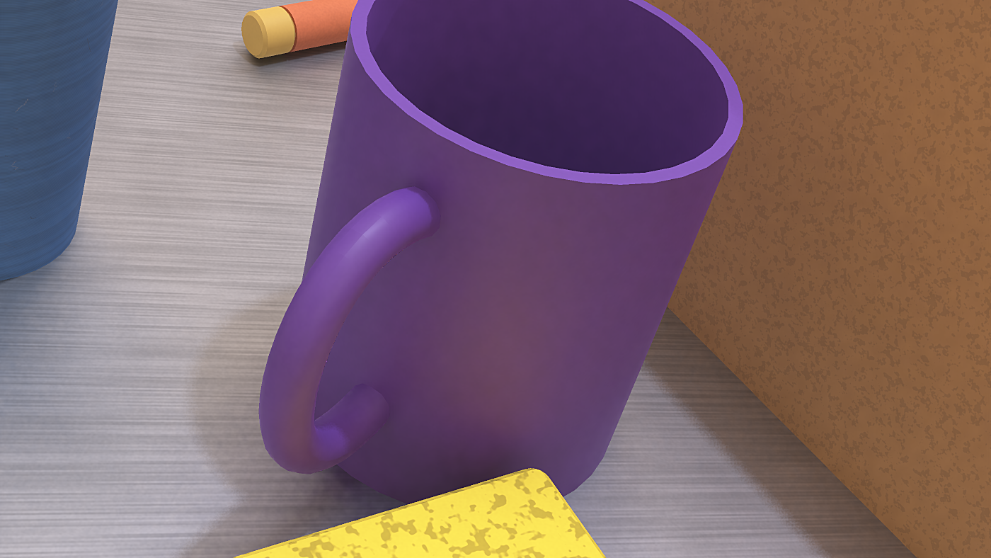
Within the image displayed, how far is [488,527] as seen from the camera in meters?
0.263

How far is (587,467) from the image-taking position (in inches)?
12.09

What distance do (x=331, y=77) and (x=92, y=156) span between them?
0.084 meters

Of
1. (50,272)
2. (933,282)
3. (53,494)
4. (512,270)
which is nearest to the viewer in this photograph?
(512,270)

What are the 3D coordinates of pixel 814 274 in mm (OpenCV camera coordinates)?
(76, -1, 323)

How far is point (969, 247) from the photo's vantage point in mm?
287

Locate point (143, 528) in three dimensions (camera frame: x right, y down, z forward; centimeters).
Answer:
(-7.1, 5.0, 27.4)

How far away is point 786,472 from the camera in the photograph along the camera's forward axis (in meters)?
0.330

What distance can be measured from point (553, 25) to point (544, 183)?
77 millimetres

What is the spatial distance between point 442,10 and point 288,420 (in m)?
0.102

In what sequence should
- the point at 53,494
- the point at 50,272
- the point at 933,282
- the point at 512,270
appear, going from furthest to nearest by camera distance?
the point at 50,272
the point at 933,282
the point at 53,494
the point at 512,270

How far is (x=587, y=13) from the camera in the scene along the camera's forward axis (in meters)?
0.301

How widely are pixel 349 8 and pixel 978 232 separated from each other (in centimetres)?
21.4

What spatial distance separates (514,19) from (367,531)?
11.9 centimetres

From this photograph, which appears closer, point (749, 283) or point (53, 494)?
point (53, 494)

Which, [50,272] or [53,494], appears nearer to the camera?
[53,494]

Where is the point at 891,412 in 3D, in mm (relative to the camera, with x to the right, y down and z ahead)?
(91, 31, 314)

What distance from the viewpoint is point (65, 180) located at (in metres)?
0.310

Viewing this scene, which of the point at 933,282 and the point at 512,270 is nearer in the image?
the point at 512,270

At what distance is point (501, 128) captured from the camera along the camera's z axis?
0.322m

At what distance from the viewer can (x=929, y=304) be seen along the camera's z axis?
11.76 inches

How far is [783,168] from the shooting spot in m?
0.323

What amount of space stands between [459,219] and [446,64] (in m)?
0.070
